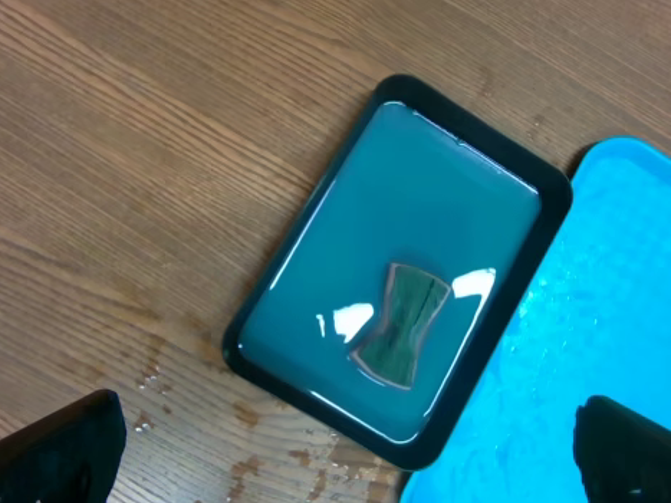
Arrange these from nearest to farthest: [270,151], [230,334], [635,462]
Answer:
[635,462], [230,334], [270,151]

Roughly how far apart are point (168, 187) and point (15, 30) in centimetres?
18.1

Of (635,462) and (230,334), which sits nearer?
(635,462)

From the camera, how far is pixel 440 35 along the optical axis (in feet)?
1.387

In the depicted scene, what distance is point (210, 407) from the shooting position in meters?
0.375

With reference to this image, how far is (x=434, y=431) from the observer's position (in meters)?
0.375

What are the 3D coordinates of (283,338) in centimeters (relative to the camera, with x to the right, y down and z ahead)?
(-4.2, 7.1, 38.1)

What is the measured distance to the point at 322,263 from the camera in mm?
389

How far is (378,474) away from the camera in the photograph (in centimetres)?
38.1

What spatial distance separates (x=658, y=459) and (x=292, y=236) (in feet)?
1.078

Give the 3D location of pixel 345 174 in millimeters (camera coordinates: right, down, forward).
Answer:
(9, -65, 398)

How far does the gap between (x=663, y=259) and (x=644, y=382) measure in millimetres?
114

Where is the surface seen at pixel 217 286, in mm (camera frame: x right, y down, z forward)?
(-96, 29, 384)

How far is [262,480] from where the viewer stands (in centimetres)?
37.3

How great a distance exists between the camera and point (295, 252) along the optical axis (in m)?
0.388

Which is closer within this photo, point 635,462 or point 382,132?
point 635,462

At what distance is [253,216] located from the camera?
0.392 meters

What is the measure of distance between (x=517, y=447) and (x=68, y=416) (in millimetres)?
396

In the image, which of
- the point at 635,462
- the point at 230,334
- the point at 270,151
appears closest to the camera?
the point at 635,462

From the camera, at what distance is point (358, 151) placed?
40.0 centimetres

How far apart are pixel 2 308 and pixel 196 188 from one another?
174 millimetres

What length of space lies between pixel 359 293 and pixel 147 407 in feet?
0.625
